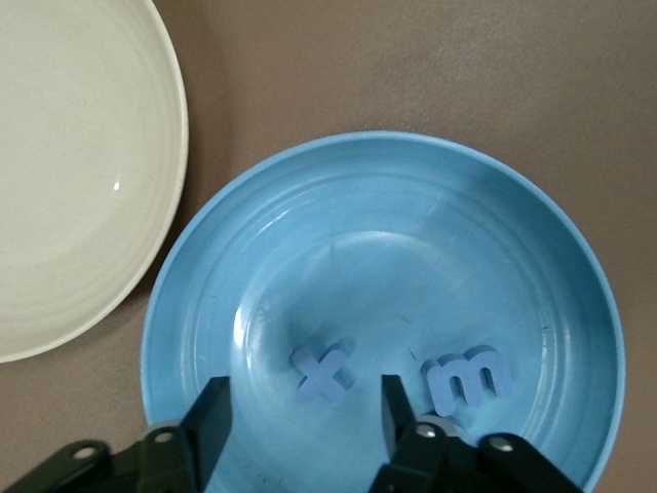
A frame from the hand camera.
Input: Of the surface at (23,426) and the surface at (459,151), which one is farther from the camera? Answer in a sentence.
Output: Comparing how far the surface at (459,151) and the surface at (23,426) are from the camera, the farther is the surface at (23,426).
